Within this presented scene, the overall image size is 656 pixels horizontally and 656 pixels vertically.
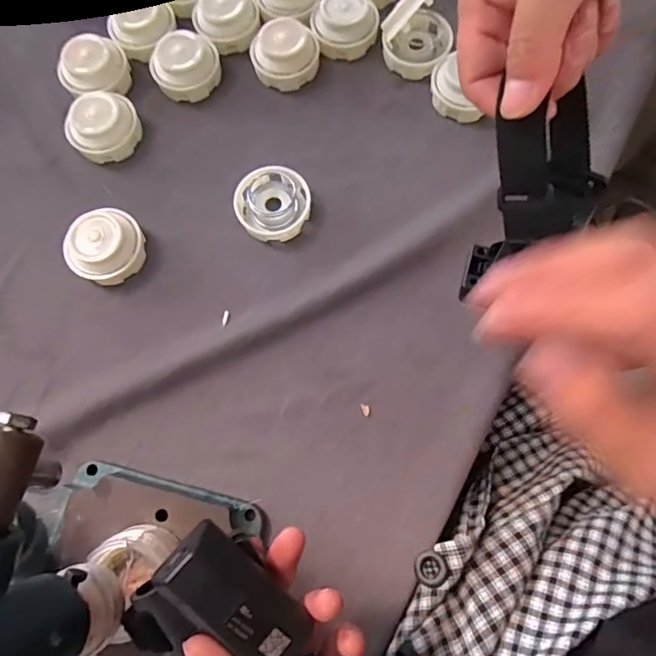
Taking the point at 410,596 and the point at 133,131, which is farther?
the point at 133,131

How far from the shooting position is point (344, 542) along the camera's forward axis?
0.371 m

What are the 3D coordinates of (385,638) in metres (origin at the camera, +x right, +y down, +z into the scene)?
(0.040, 0.216, 0.351)

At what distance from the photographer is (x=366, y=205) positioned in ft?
1.433

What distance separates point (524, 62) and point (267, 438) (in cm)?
29.6

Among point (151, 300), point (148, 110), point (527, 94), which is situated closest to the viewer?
point (527, 94)

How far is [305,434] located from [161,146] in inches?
11.77

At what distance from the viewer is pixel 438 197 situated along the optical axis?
42.3 centimetres

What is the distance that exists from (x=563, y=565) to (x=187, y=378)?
31.2 cm

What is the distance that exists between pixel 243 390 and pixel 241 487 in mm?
74

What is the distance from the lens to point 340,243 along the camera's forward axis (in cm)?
42.6

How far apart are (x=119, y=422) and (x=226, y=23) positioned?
376mm

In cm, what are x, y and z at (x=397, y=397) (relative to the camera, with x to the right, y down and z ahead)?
(5.4, 5.4, 39.5)

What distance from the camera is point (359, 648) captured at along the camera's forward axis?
22.9 centimetres

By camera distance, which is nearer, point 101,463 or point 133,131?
point 101,463

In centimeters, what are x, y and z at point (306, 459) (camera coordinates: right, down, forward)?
(-1.6, 10.1, 38.7)

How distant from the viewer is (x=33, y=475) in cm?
22.1

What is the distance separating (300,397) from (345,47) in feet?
1.081

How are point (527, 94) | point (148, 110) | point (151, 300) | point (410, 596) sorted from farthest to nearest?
point (148, 110), point (151, 300), point (410, 596), point (527, 94)

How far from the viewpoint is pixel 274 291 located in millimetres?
417

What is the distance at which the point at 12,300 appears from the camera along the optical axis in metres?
0.430

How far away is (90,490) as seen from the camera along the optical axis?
35.7 cm

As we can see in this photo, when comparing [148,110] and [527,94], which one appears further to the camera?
[148,110]
